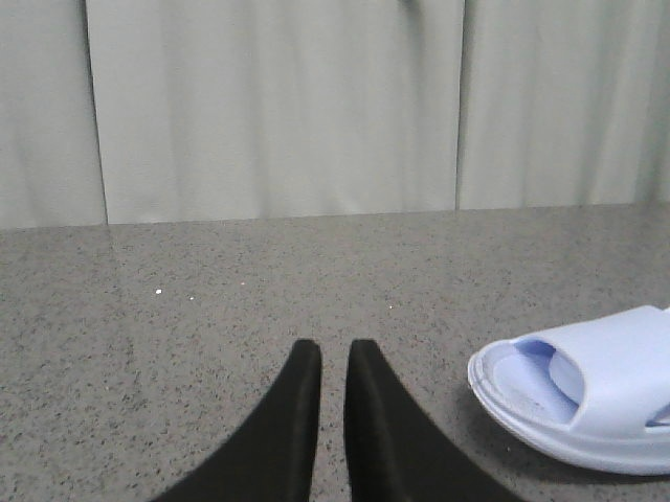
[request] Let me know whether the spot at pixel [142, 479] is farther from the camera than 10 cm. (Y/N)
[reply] Y.
